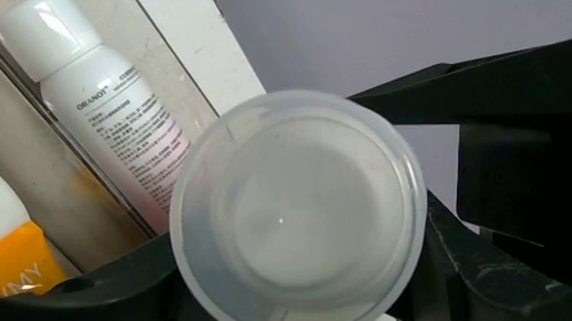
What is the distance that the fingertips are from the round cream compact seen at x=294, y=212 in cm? approx. 5.7 centimetres
